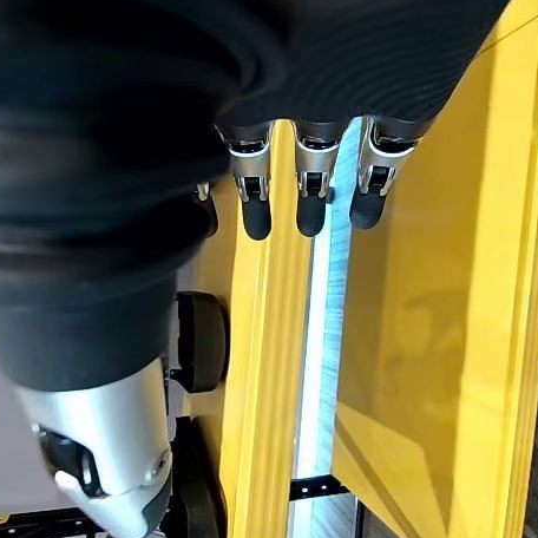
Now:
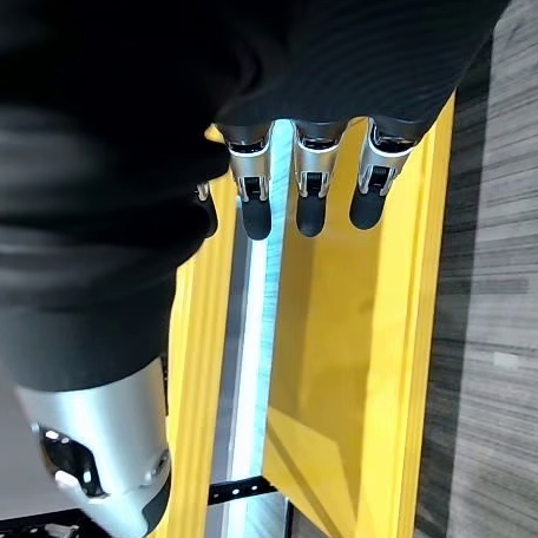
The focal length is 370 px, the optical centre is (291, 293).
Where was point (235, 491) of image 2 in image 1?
[304, 490]
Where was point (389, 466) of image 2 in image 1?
[493, 477]
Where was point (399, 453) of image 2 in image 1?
[506, 463]
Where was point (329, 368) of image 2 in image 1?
[411, 361]
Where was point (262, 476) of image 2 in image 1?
[332, 475]
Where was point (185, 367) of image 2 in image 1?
[262, 353]
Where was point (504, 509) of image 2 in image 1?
out of view
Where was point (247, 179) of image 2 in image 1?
on the gripper
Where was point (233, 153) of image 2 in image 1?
on the gripper
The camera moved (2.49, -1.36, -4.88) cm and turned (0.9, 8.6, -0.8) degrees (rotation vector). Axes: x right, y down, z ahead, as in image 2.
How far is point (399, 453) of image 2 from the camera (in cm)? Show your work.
Same point in image 1: (506, 463)
Lens distortion: small
With the camera's turn undone = (506, 463) rotated by (-0.9, -8.6, 0.8) degrees = (436, 460)
Parallax in x = 436 - 399 = 37 px
Pixels from centre = 436 - 291 = 145 px
Depth = (focal length * move right - pixels from centre * move ahead) / parallax = (370 * 2.49 - 145 * (-4.88)) / 37 = (921.3 - (-707.6)) / 37 = 1628.9 / 37 = 44.0 cm
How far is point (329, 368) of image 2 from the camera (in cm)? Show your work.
Same point in image 1: (411, 361)
Lens distortion: small
With the camera's turn undone = (411, 361) rotated by (-0.9, -8.6, 0.8) degrees = (351, 366)
Parallax in x = 351 - 329 = 22 px
Pixels from centre = 351 - 291 = 60 px
Depth = (focal length * move right - pixels from centre * move ahead) / parallax = (370 * 2.49 - 60 * (-4.88)) / 22 = (921.3 - (-292.8)) / 22 = 1214.1 / 22 = 55.2 cm
